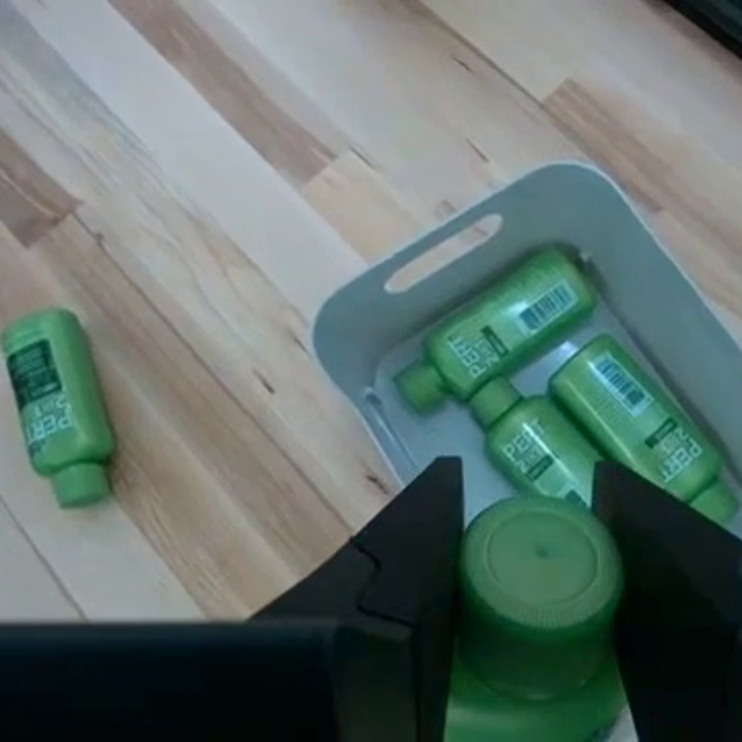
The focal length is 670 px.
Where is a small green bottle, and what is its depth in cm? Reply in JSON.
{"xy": [627, 413], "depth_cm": 29.9}
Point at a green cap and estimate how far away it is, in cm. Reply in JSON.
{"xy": [79, 481], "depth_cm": 31.8}
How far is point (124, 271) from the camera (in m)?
0.367
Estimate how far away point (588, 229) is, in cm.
30.7
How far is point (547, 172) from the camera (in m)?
0.276
